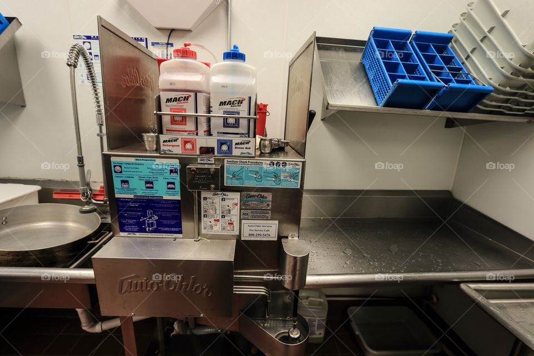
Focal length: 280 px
The span of the rinse aid bottle with blue cap @ (233, 95) from edge to edge is 125 mm.
Relative to the camera, the rinse aid bottle with blue cap @ (233, 95) sits at a depth of 759 mm.
The real-world width of the detergent bottle with red cap @ (184, 93) is close to 138 mm.
From the image, the width of the blue dish crate @ (396, 70) is estimated at 201 mm.
